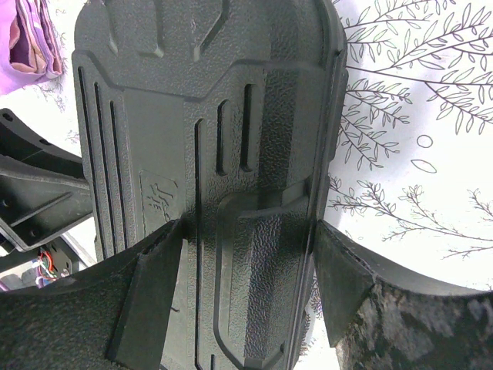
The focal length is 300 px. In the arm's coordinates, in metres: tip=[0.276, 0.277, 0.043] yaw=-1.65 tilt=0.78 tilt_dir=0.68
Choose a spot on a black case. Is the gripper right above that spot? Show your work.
Black case: pixel (209, 100)
Going straight down, the gripper lands at: (247, 226)
Error right in the image ≈ 0.000 m
Error up in the image ≈ 0.061 m
Image right, in the arm's axes = (cos(yaw), sin(yaw)) = (cos(-1.65), sin(-1.65)) = (-0.079, -0.997)
Image up, in the arm's axes = (-sin(yaw), cos(yaw)) = (0.997, -0.079)
Move = error right × image right + error up × image up = 0.000 × (-0.079, -0.997) + 0.061 × (0.997, -0.079) = (0.061, -0.005) m
Target = tip + move = (0.276, 0.277) + (0.061, -0.005) = (0.337, 0.272) m
Distance to move = √(0.061² + (-0.005)²) = 0.061 m
Lined up (within 0.02 m)? 0.061 ≥ 0.02, so no
